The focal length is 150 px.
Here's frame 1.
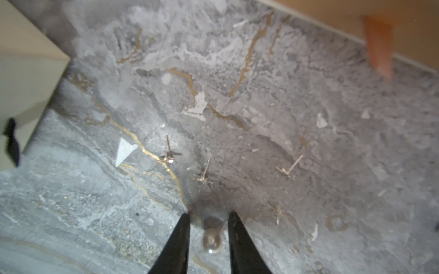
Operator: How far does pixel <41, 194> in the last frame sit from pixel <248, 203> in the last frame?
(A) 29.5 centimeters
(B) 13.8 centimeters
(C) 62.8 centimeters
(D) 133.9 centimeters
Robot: B
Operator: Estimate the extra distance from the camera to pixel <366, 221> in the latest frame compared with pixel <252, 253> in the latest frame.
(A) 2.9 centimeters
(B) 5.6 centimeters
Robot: A
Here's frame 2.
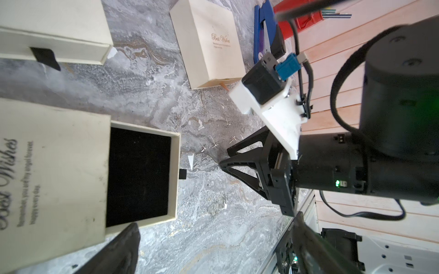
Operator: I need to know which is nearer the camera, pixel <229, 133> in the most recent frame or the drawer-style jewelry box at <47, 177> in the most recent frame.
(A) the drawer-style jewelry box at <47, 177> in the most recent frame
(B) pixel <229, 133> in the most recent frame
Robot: A
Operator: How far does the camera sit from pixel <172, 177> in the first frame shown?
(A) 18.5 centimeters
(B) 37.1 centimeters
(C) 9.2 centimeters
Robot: C
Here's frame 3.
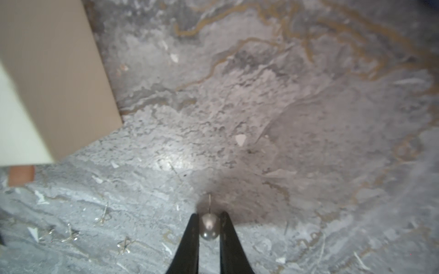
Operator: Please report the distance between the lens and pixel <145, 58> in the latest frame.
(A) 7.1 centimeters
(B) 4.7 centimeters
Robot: A
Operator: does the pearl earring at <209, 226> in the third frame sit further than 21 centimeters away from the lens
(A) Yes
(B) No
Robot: B
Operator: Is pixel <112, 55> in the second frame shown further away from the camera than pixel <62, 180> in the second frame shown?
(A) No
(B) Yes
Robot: B
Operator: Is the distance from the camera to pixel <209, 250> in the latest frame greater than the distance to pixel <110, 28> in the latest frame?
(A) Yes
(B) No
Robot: A
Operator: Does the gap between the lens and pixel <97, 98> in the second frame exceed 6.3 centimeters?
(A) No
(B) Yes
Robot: B
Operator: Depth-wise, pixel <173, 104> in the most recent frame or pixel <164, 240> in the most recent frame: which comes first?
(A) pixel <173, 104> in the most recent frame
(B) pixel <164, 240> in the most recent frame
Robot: A
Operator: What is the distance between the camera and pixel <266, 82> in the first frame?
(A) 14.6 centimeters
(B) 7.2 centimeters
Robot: B
